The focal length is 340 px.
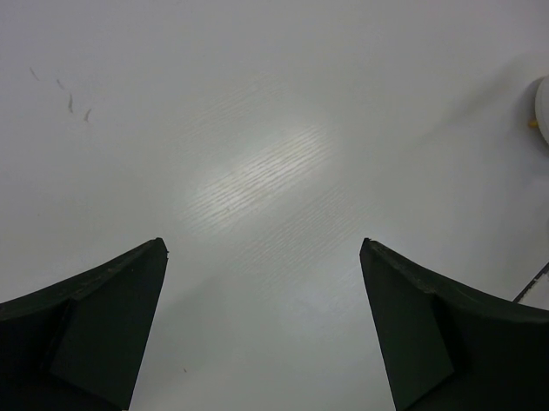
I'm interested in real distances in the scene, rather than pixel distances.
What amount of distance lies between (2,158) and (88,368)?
0.29m

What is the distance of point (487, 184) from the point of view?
476 millimetres

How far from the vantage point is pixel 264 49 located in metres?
0.39

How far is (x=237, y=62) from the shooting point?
37.6cm

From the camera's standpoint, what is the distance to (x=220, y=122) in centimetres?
36.2

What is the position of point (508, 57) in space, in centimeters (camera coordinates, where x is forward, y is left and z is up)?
(51.9, -36.2, 22.9)

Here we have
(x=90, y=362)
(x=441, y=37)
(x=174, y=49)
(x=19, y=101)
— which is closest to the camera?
(x=90, y=362)

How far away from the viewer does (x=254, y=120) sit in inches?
14.75

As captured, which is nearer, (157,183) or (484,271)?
(157,183)

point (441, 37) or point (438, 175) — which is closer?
point (438, 175)

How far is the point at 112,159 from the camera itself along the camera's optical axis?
1.065 feet

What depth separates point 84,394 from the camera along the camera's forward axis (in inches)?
3.50

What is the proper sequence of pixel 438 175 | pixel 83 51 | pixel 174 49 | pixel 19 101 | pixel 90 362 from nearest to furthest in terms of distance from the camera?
pixel 90 362
pixel 19 101
pixel 83 51
pixel 174 49
pixel 438 175

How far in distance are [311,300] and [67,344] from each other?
0.31m

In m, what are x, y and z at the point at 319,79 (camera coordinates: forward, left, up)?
(0.407, -0.054, 0.151)

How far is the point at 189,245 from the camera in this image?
338 mm

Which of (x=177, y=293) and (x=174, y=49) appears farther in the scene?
(x=174, y=49)

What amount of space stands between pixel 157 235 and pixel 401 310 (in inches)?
10.76

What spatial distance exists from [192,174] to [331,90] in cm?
19.7

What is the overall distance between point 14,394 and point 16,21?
0.37m

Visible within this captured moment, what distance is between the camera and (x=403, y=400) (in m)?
0.10

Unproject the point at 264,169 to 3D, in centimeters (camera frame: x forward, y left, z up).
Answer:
(37.2, 1.1, 4.0)

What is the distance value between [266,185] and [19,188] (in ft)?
0.75
